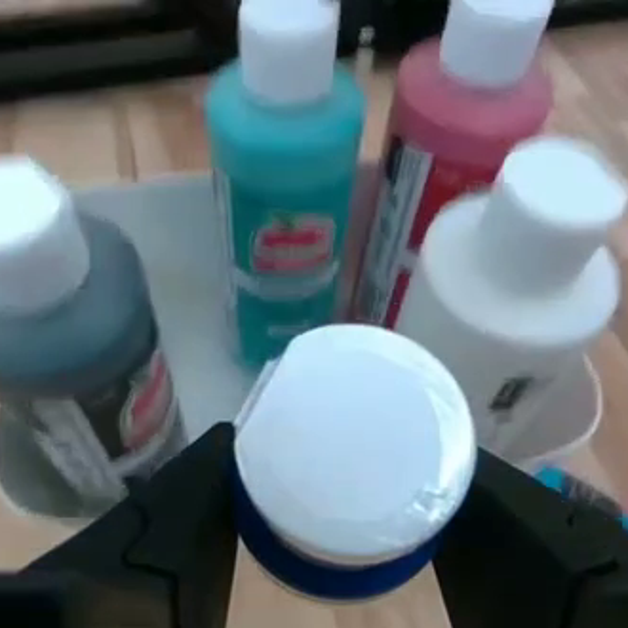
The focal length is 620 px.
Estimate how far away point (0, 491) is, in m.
0.181
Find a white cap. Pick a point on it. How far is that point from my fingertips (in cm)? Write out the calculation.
Where the fingertips would meet: pixel (334, 449), depth ≈ 10.9 cm
White cap: pixel (353, 457), depth ≈ 6.8 cm
Forward = object depth - fingertip depth = 6.8 - 10.9 = -4.1 cm
Right of the fingertips ≈ -0.2 cm
Down from the fingertips ≈ -0.6 cm
Total distance = √(forward² + right² + down²) = √((-4.1)² + (-0.2)² + (-0.6)²) = 4.1 cm
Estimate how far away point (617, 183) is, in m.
0.135
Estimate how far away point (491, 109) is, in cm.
18.7
